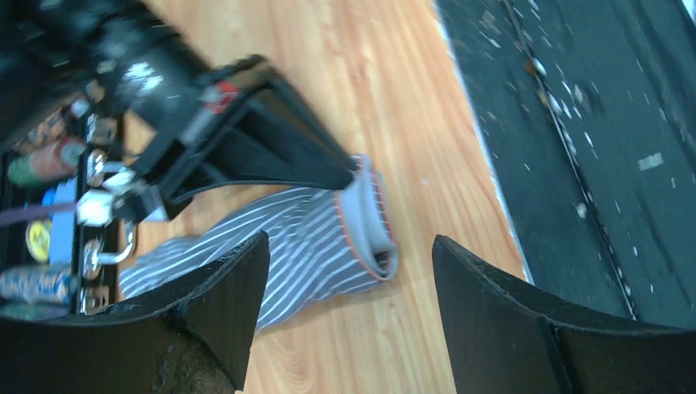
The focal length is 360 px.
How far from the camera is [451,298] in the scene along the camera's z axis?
120mm

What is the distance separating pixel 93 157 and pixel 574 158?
43.0 centimetres

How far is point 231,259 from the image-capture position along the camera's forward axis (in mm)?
109

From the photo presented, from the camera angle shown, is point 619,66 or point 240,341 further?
point 619,66

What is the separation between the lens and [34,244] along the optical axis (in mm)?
447

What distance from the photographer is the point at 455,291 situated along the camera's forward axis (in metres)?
0.117

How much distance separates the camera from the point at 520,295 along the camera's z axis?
86 mm

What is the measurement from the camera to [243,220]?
0.868 ft

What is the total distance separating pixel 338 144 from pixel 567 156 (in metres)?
0.133

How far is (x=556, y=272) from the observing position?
19.2cm

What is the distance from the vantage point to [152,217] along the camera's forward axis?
266 mm

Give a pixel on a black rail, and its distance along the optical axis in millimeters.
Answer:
[574, 148], 176 millimeters

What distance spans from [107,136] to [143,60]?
0.247 metres

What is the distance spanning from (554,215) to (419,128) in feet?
0.299

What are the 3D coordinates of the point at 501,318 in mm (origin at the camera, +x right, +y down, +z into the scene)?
(34, 27, 81)

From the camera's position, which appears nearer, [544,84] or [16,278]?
[544,84]

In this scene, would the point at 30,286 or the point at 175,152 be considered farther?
the point at 30,286

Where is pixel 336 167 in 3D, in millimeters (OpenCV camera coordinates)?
(-11, -20, 216)
